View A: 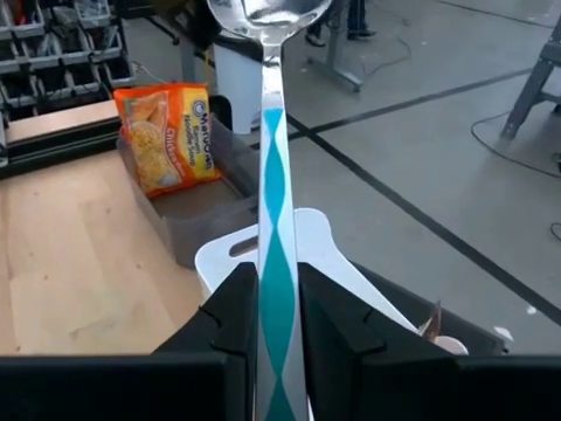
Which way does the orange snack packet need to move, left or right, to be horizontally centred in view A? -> right
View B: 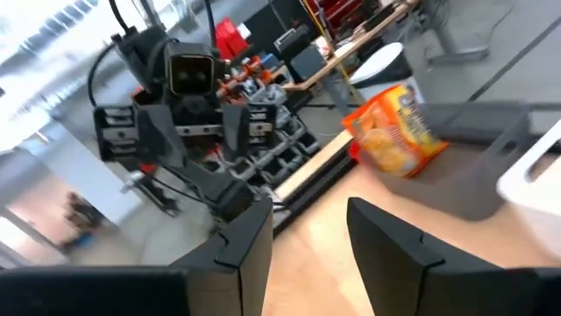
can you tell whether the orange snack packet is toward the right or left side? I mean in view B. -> right
